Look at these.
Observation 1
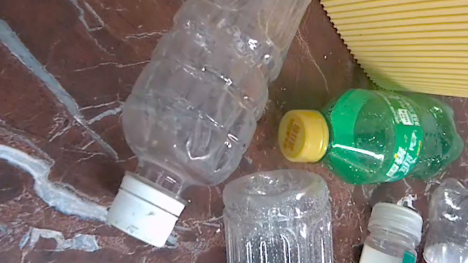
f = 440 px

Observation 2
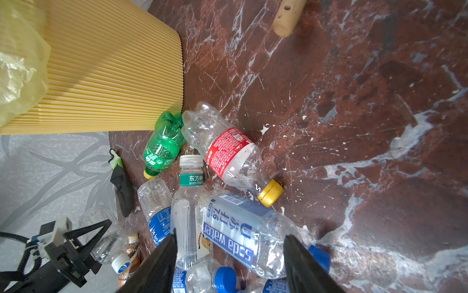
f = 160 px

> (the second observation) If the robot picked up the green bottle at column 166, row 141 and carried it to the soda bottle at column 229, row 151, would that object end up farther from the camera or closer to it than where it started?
closer
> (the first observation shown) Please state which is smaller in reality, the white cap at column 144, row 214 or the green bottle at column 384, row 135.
the white cap
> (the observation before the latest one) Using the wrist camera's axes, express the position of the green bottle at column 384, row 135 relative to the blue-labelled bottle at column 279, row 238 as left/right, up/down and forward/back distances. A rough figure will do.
right: 7 centimetres; up: 5 centimetres; forward: 4 centimetres
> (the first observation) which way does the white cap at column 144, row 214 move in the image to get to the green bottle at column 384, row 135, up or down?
up
